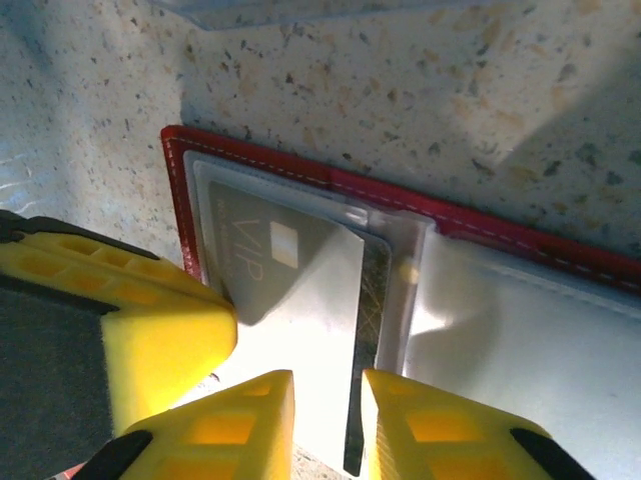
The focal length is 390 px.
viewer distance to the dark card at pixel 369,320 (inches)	4
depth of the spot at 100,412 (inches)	4
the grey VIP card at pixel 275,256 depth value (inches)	4
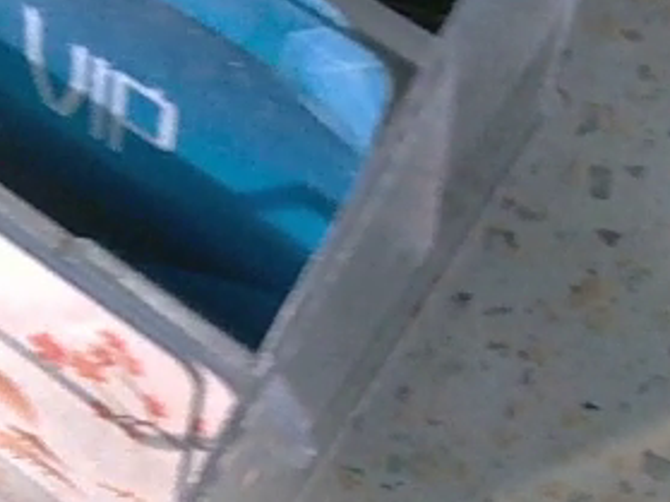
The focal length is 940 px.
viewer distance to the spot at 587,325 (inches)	5
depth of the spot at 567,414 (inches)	5
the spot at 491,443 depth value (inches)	5
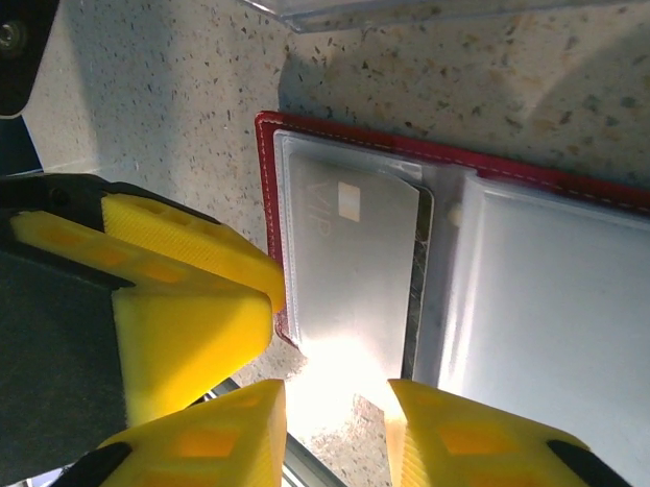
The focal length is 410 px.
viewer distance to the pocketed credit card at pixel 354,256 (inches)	5
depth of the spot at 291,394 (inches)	9
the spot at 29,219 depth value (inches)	4
